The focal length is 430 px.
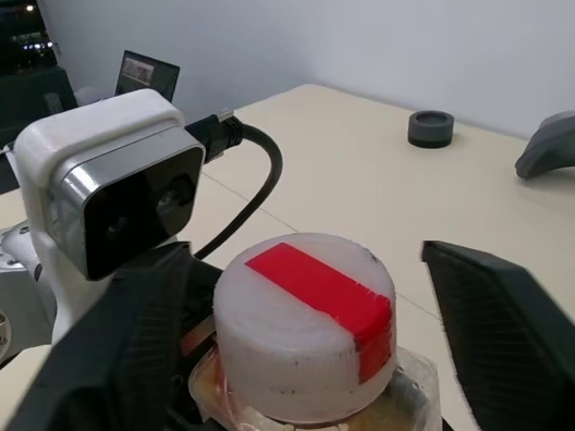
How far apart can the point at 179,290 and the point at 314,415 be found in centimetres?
3.8

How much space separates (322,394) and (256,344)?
0.055 ft

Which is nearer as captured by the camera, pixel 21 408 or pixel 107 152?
pixel 21 408

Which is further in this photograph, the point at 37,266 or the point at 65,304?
the point at 37,266

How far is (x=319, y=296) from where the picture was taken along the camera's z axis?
0.301ft

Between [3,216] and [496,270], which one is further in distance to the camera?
[3,216]

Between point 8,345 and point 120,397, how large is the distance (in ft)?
0.546

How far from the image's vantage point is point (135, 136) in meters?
0.113

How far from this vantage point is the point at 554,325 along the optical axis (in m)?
0.069

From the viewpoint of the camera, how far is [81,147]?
0.104 meters

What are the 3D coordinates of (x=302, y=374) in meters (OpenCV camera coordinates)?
(0.003, 0.031, 0.084)

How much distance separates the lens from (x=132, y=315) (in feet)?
0.230

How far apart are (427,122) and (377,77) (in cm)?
18.3

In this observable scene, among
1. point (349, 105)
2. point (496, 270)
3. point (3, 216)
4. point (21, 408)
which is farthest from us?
point (349, 105)

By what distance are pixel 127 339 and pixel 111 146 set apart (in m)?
0.059

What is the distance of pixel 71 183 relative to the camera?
10.0 centimetres

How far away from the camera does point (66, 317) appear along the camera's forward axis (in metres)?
0.136

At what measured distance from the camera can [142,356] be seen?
0.229ft

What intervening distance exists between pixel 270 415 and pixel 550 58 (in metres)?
0.633

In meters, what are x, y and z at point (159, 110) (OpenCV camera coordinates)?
(-0.036, -0.030, 0.120)

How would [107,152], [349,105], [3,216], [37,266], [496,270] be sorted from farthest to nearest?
1. [349,105]
2. [3,216]
3. [37,266]
4. [107,152]
5. [496,270]

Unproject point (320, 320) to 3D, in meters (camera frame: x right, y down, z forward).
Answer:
(0.007, 0.021, 0.086)

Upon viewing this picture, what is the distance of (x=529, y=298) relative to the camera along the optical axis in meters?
0.074
